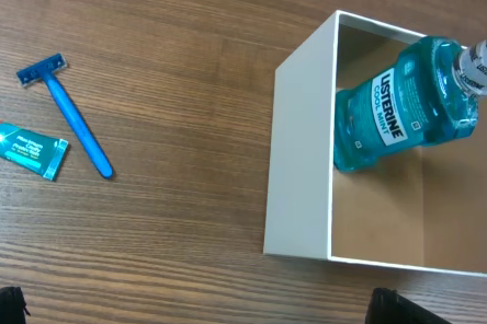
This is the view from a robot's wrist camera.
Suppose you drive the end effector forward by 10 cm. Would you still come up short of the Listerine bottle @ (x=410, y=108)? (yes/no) yes
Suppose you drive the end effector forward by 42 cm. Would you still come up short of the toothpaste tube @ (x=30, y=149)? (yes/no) no
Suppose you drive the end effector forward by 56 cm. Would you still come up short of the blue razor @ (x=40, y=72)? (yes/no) no
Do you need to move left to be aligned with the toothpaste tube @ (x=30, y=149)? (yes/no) yes
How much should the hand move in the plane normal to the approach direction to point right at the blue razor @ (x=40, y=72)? 13.1 cm to the left; 2.2 cm up
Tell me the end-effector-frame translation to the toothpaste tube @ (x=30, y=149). 13.3 cm to the left; 3.0 cm down; 19.2 cm forward
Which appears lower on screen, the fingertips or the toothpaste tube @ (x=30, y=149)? the fingertips
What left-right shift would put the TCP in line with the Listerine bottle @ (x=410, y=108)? 15.0 cm to the right
